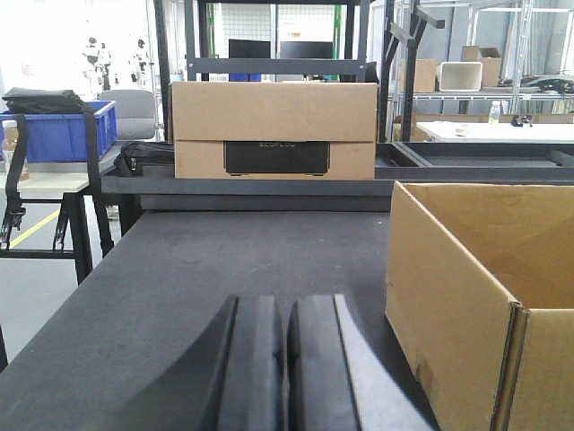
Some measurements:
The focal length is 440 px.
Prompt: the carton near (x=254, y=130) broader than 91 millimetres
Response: Yes.

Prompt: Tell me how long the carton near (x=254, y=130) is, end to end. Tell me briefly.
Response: The length of the carton near (x=254, y=130) is about 451 millimetres.

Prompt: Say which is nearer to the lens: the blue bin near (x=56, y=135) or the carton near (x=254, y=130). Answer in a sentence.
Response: Comparing the blue bin near (x=56, y=135) with the carton near (x=254, y=130), the nearer to the camera is the carton.

